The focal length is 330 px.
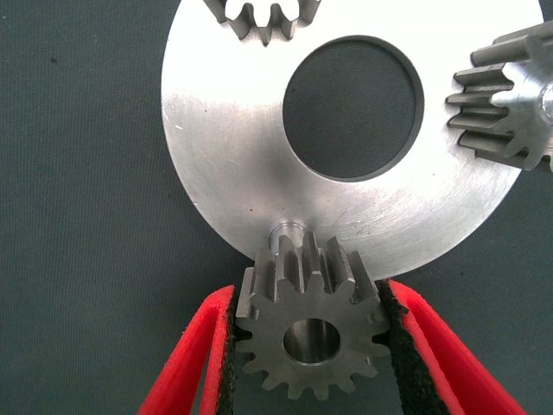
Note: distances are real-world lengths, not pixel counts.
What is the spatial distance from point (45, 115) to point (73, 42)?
0.029 m

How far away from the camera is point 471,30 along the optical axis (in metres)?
0.111

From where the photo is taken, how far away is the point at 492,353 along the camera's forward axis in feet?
0.526

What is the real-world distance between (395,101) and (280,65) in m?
0.045

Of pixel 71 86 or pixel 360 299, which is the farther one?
pixel 71 86

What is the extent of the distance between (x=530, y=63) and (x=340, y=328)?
0.287 ft

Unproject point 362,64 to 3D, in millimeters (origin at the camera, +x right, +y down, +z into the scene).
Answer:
(30, -54, 120)

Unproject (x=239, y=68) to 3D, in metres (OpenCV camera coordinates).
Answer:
(-0.013, -0.050, 0.115)

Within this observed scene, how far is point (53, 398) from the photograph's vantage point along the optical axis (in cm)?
16.5

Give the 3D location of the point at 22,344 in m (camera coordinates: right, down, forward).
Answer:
(-0.120, 0.062, 0.155)

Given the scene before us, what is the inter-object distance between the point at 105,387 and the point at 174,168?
0.119 metres

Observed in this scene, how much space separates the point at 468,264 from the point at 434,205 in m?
0.037

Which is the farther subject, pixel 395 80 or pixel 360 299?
pixel 395 80

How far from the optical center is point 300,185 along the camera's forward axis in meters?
0.128

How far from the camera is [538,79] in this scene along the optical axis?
0.294 feet

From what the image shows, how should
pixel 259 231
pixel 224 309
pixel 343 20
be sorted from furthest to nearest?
pixel 259 231 > pixel 343 20 > pixel 224 309

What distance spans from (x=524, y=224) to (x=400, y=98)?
7.7cm

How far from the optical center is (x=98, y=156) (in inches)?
5.09

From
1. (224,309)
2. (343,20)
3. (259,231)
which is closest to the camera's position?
(224,309)

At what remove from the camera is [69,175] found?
132mm

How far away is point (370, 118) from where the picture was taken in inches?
4.95

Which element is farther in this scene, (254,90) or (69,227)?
(69,227)

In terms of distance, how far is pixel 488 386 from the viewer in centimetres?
6.0
